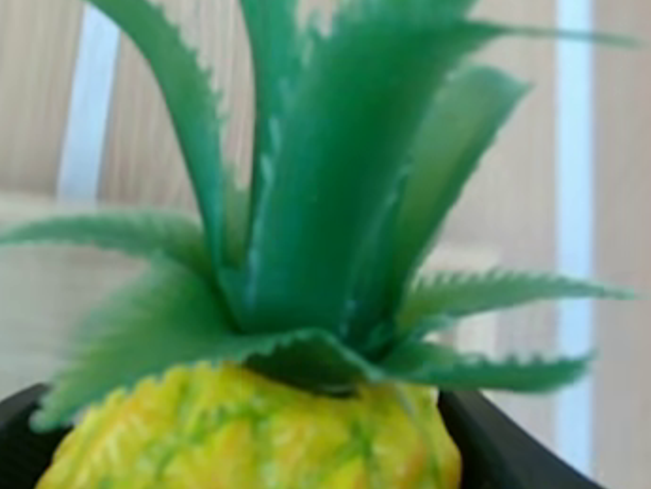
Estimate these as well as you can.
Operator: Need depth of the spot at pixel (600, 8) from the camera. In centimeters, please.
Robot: 26.2
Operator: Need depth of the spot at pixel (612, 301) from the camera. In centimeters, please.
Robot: 24.5
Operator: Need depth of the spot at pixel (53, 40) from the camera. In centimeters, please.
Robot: 23.8
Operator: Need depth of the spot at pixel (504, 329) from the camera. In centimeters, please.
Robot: 24.0
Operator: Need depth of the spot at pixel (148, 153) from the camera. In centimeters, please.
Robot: 23.6
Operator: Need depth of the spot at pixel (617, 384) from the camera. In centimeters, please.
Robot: 24.1
